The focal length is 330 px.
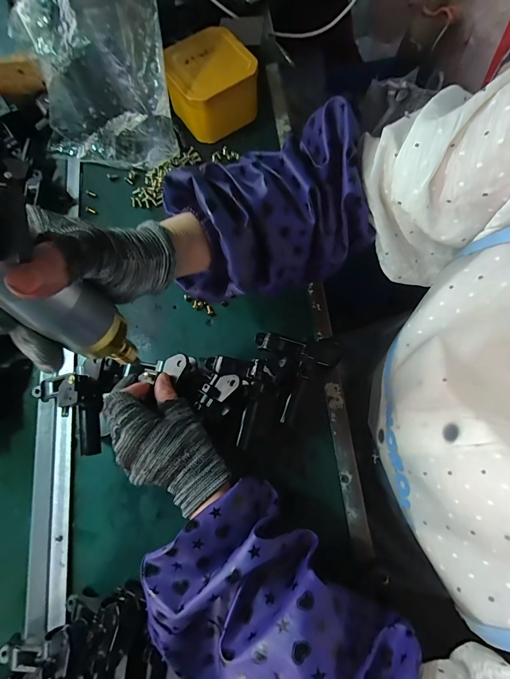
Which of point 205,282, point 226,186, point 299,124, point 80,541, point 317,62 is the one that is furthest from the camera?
point 299,124

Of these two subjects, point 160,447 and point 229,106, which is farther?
point 229,106

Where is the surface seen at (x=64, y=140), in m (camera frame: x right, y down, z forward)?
(-0.256, -0.267, 0.449)

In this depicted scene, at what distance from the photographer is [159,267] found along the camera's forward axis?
21.9 centimetres

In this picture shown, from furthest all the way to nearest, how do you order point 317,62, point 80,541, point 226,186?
point 317,62
point 80,541
point 226,186

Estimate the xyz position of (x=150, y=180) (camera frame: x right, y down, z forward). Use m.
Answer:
(-0.136, -0.207, 0.434)

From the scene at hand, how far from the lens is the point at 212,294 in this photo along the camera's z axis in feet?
0.865

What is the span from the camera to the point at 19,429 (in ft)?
1.176

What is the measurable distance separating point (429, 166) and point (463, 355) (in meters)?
0.120

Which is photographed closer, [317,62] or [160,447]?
[160,447]

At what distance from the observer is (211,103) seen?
40.8cm

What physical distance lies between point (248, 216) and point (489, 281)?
16.3cm

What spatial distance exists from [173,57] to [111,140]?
0.125m

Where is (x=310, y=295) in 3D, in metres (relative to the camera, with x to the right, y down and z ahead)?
(0.064, -0.051, 0.386)

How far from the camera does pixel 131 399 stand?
269mm

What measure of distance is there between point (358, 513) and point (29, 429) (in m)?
0.352

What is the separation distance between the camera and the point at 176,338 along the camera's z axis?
0.383m

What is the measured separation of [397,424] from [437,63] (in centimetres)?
84.3

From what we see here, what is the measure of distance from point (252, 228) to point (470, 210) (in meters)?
0.141

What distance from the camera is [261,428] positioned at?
0.334 metres

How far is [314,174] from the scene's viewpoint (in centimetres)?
25.1

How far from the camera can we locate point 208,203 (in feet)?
0.703

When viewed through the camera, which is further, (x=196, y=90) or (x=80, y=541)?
(x=196, y=90)
